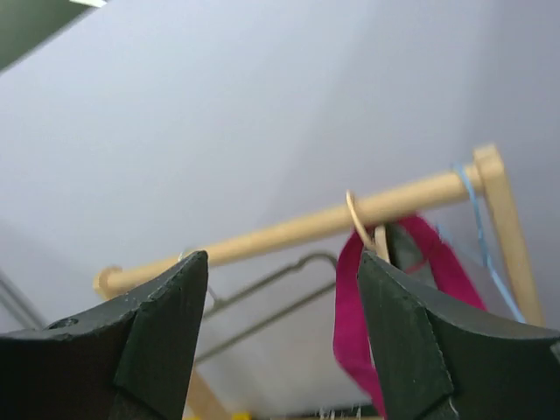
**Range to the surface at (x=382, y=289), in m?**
0.108 m.

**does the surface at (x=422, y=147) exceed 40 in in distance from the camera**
No.

